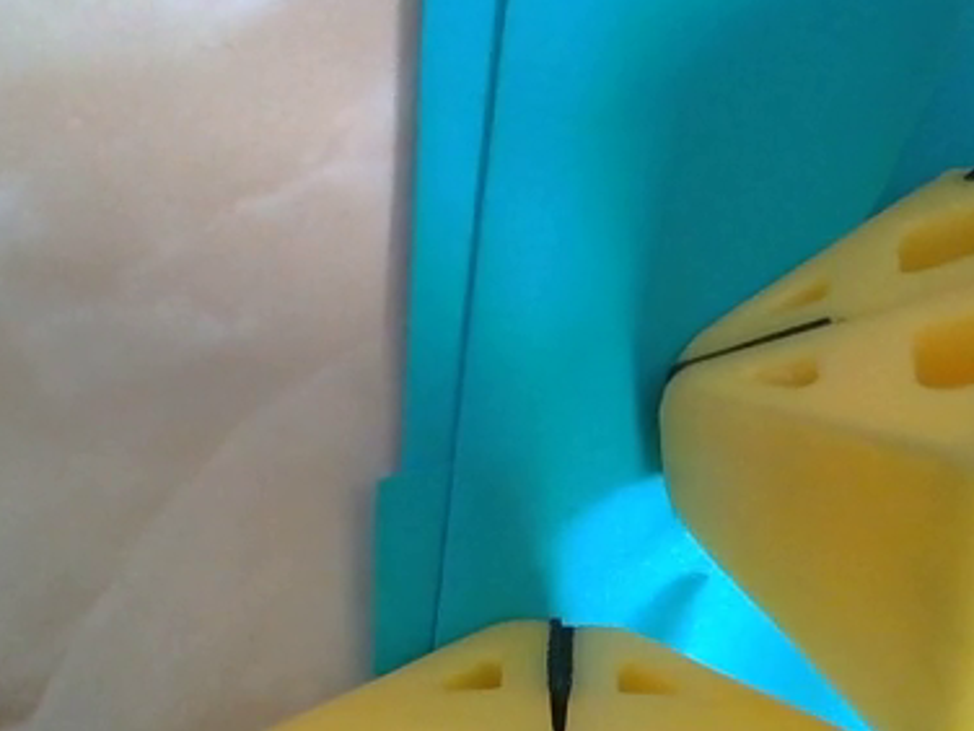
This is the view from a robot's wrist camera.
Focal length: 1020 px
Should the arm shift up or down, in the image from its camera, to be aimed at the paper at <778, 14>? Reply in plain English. In the wrist camera image, pointing straight at the paper at <778, 14> requires the gripper to move up.
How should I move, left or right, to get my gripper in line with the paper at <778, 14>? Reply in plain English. Relative to my fingers, the paper at <778, 14> is on my right.
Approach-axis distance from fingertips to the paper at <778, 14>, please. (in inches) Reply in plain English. The forward distance from the fingertips along the gripper's pointing direction to the paper at <778, 14> is 1.1 inches.
